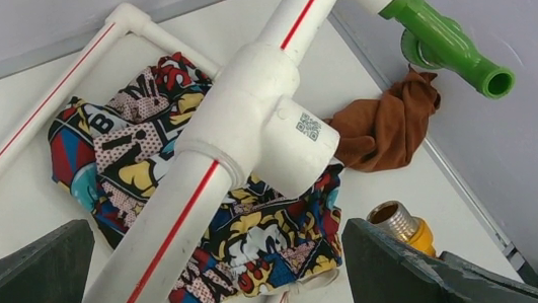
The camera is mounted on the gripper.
the spout seen at x=438, y=47 L/R = Right.
depth at the spout seen at x=438, y=47 = 27.7 centimeters.
